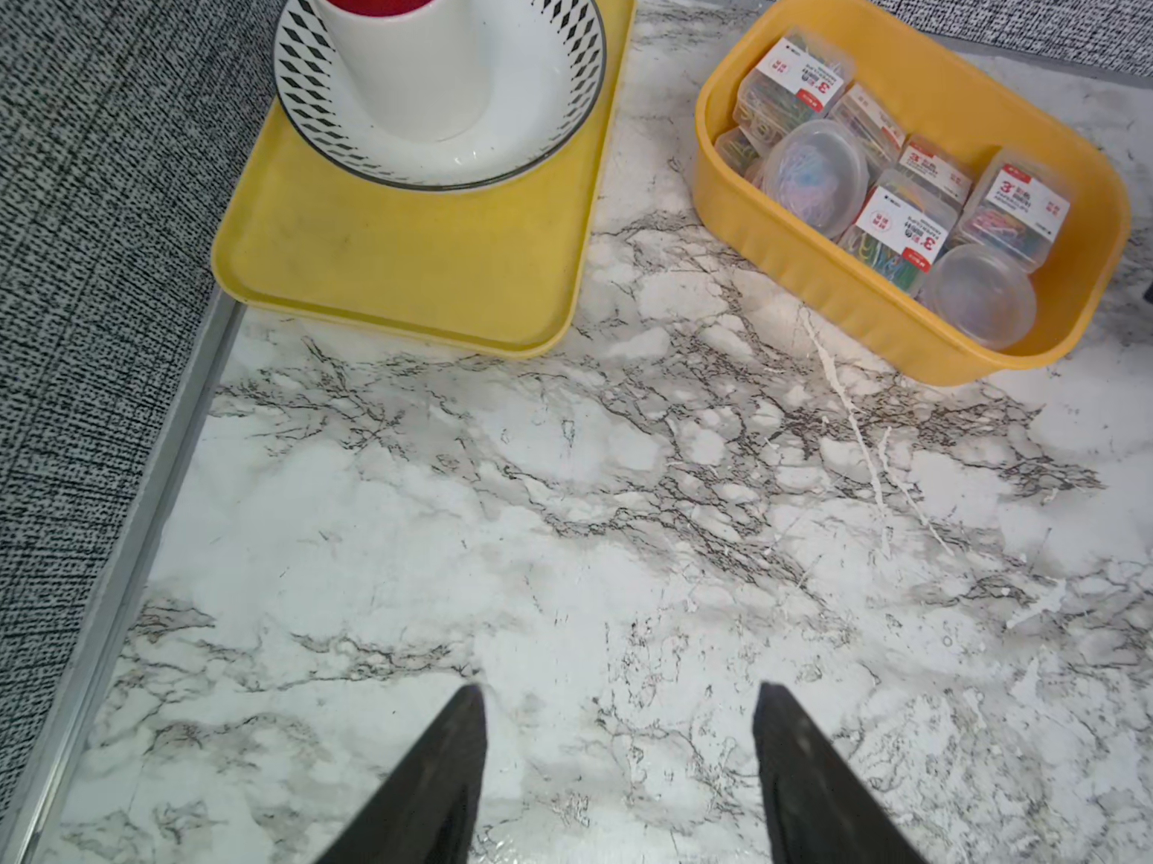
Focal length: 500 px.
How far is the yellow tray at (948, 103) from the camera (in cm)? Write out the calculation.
Physical size ≈ 17.0 cm
Opposite edges: (824, 315), (982, 73)
Size in the image = sqrt((982 - 824)^2 + (315 - 73)^2) = 289 px
Distance from the camera = focal length * physical size / size in the image = 500 * 17.0 / 289 = 29.4 cm
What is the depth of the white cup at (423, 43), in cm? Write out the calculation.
Physical size ≈ 7.6 cm
Opposite edges: (343, 63), (477, 31)
Size in the image = sqrt((477 - 343)^2 + (63 - 31)^2) = 138 px
Distance from the camera = focal length * physical size / size in the image = 500 * 7.6 / 138 = 27.5 cm
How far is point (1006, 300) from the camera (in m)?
0.28
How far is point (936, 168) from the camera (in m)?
0.32
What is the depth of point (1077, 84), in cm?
38.7
